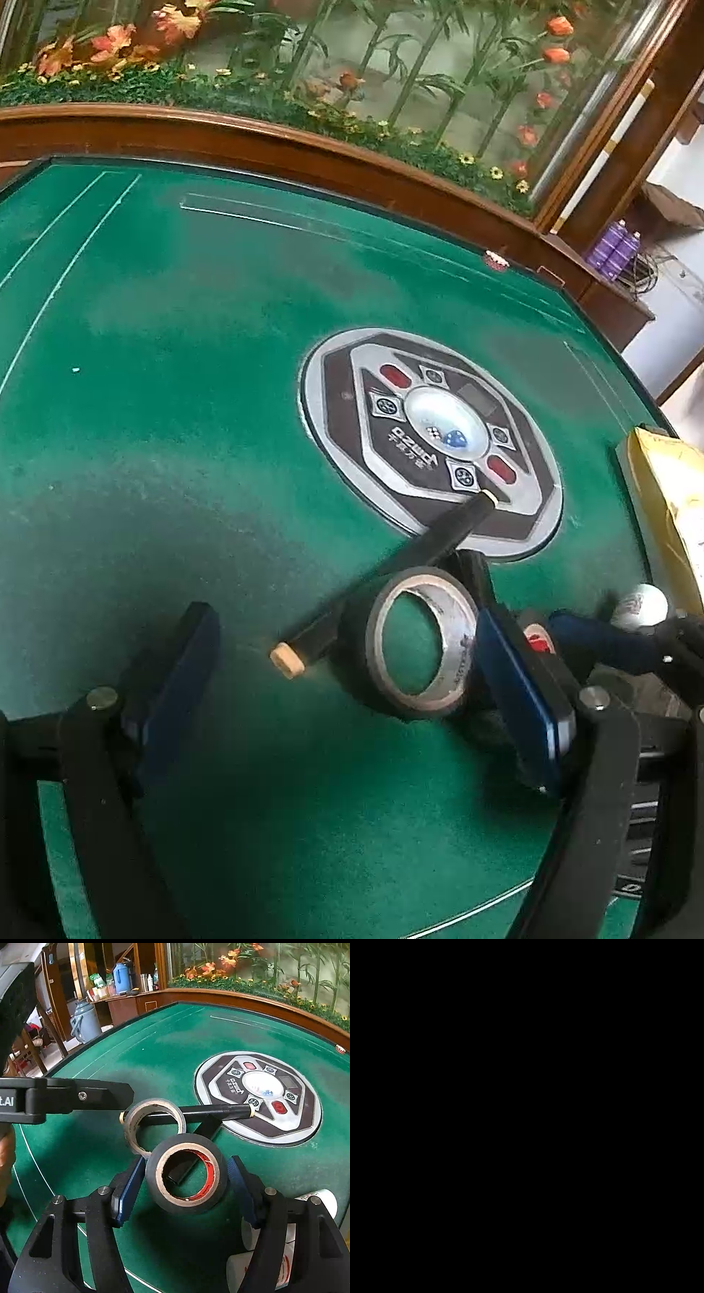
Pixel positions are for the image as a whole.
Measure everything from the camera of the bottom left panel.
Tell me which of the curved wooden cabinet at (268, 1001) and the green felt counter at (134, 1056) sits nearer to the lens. I'd say the green felt counter.
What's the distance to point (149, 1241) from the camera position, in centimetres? Point (149, 1241) sits about 10.5cm away.
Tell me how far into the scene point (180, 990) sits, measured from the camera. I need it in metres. Looks like 1.029m.
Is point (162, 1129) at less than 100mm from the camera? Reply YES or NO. NO
